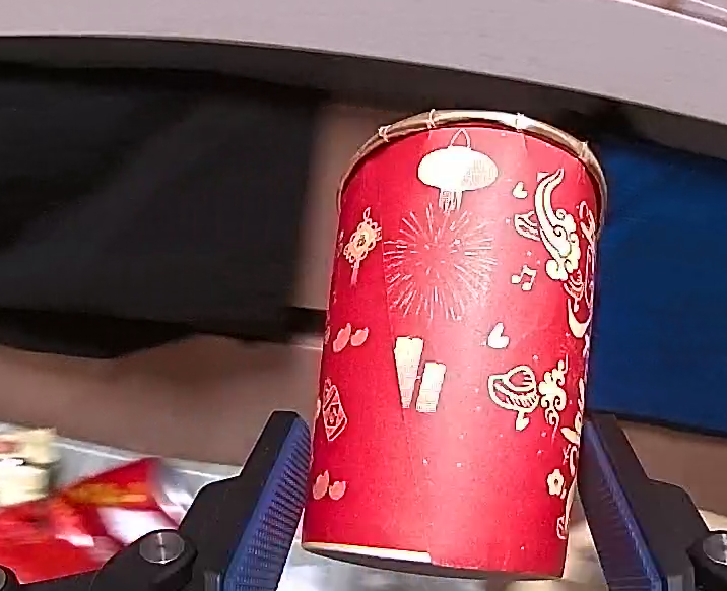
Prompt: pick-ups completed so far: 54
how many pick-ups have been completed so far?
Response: 54 pick-ups have been completed so far.

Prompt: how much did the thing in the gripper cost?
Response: i can't tell its price from a photo.

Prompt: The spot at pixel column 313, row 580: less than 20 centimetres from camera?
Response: No.

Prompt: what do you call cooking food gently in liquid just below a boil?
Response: simmering

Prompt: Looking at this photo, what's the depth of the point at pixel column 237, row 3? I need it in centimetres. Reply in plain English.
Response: Looking through the camera, the point at pixel column 237, row 3 is about 27.9 centimetres away.

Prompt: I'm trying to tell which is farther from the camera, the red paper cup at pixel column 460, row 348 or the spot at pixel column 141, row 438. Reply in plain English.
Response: Looking at the red paper cup at pixel column 460, row 348 and the spot at pixel column 141, row 438, the one further back is the spot at pixel column 141, row 438.

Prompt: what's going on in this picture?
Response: a gripper with black and blue fingers is holding a red cylindrical container decorated with gold festive designs like a lantern and fireworks.

